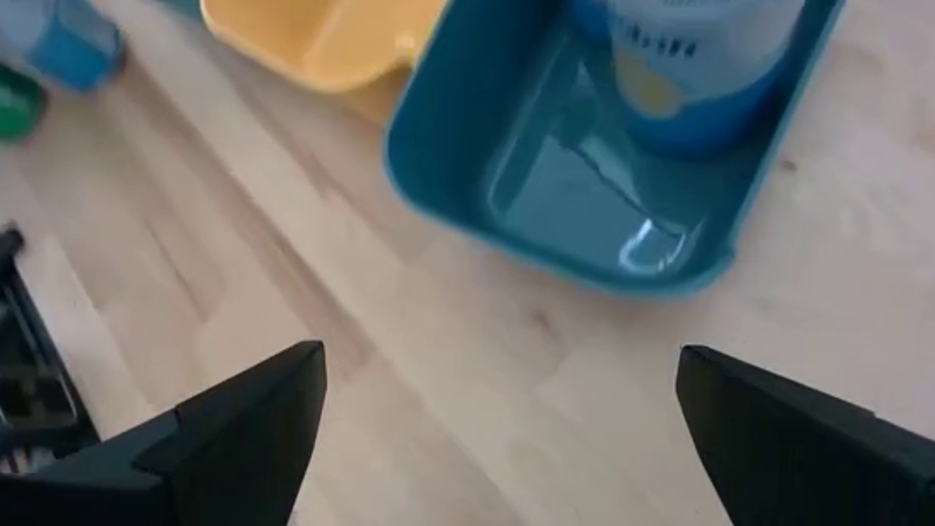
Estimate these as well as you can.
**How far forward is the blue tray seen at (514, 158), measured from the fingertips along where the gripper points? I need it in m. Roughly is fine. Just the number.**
0.20

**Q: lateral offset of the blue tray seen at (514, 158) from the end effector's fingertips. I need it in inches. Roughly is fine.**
right 1

